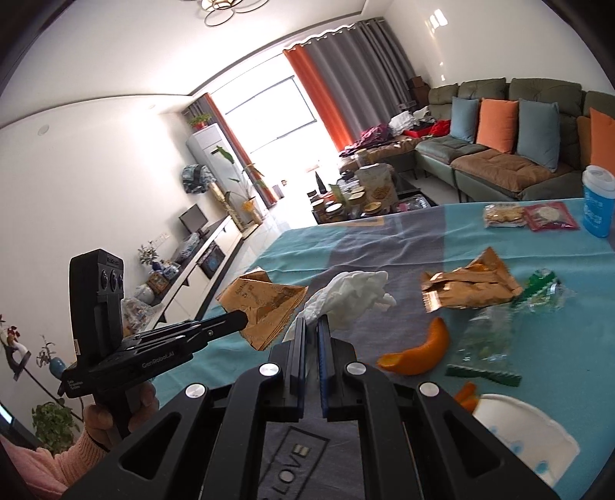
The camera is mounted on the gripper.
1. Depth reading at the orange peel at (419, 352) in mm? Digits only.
153
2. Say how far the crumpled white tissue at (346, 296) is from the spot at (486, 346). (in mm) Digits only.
114
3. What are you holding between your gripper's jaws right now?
A crumpled white tissue
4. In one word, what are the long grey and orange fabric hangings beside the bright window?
Curtains
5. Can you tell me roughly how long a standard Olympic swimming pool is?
50 metres
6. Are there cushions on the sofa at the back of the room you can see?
Yes, there are.
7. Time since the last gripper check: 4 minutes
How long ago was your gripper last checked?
4 minutes ago
